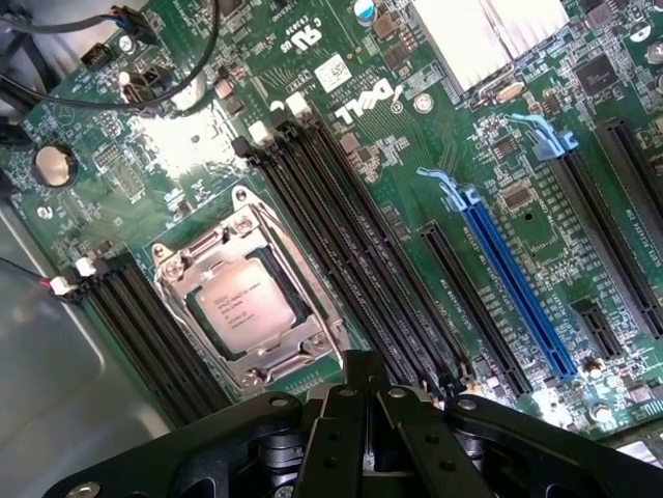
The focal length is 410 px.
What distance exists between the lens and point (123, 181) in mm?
211

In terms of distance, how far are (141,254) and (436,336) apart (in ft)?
0.525

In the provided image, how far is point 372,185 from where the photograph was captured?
18.8cm

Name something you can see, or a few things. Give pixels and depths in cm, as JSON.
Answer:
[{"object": "cpu", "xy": [248, 307], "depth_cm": 20.5}]

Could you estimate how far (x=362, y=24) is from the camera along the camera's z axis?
0.569ft

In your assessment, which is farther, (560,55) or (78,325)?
(78,325)

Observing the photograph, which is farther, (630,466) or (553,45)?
(553,45)

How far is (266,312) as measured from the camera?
0.204m

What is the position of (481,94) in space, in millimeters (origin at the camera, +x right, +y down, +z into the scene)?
(62, -66, 168)

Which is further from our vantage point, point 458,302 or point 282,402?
point 458,302

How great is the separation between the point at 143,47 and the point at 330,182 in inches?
4.41

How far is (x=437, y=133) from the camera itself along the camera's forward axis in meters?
0.178

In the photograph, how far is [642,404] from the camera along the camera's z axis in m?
0.188

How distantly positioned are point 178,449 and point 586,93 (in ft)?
0.624

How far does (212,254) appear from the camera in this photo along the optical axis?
0.205 metres

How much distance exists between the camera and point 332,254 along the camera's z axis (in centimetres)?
19.7

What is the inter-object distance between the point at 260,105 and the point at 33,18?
0.140 meters

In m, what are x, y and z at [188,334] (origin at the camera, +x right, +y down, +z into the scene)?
(-0.079, 0.045, 0.226)
